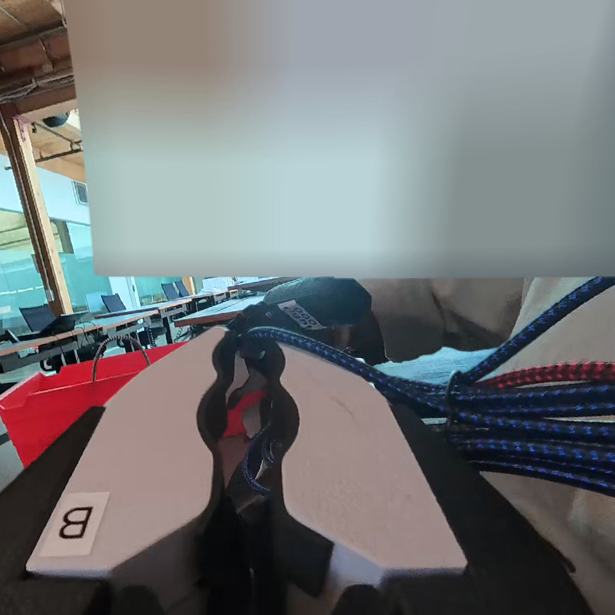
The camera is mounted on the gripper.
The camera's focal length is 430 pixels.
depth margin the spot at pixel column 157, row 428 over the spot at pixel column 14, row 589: 1.3 inches
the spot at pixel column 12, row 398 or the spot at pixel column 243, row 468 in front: the spot at pixel column 243, row 468
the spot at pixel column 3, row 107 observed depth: 172.1 inches
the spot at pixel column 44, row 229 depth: 177.5 inches
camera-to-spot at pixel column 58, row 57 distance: 171.1 inches
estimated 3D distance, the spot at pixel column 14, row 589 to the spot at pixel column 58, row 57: 216.6 inches
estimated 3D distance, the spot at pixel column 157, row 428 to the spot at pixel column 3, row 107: 222.8 inches
